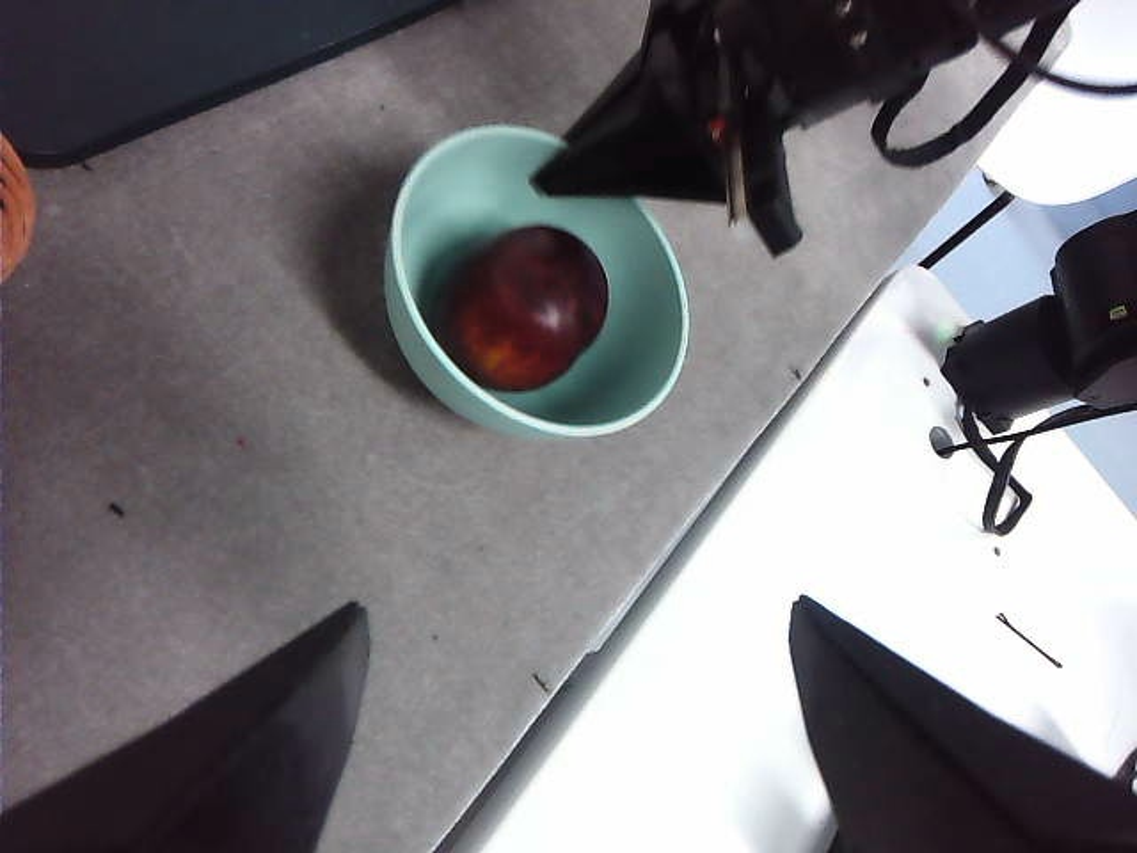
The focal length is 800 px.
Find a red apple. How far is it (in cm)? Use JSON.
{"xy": [523, 306], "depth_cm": 29.0}
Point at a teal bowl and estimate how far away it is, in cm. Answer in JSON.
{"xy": [468, 194], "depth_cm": 32.1}
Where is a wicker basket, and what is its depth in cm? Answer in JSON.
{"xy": [18, 199], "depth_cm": 21.1}
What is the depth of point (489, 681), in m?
0.299
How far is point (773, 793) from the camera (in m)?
0.347
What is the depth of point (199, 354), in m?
0.281
